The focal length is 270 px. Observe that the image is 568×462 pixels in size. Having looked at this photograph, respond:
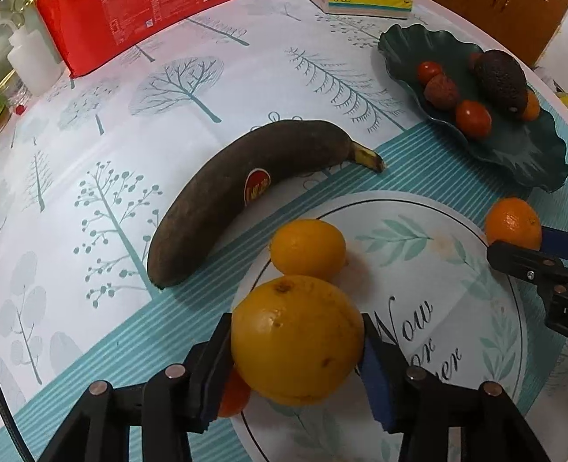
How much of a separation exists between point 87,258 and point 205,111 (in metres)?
0.138

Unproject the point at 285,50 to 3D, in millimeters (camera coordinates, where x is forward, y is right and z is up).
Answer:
(228, 0, 180)

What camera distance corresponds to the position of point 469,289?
13.8cm

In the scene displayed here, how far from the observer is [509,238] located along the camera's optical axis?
122mm

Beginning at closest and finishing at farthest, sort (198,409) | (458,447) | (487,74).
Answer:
1. (198,409)
2. (458,447)
3. (487,74)

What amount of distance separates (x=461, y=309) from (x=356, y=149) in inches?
4.64

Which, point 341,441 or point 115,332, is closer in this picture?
point 341,441

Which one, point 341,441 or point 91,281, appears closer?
point 341,441

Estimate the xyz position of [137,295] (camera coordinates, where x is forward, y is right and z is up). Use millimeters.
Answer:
(137, -85, -36)

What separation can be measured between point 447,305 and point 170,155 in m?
0.205

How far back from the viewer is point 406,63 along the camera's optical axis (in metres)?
0.204

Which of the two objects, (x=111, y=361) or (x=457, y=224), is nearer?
(x=111, y=361)

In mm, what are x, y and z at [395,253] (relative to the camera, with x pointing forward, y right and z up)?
(147, 64, -13)

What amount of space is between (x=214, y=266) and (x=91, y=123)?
0.652ft

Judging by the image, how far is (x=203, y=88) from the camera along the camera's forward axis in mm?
204

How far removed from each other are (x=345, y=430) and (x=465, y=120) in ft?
0.754

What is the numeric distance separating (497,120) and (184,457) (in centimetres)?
32.7

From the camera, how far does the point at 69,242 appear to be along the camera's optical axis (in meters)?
0.150

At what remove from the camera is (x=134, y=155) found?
17.7cm

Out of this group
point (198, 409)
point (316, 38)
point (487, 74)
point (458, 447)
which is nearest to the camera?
point (198, 409)

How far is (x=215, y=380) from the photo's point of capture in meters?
0.074

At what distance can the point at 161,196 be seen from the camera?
0.162m

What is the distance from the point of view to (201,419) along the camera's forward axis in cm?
5.8
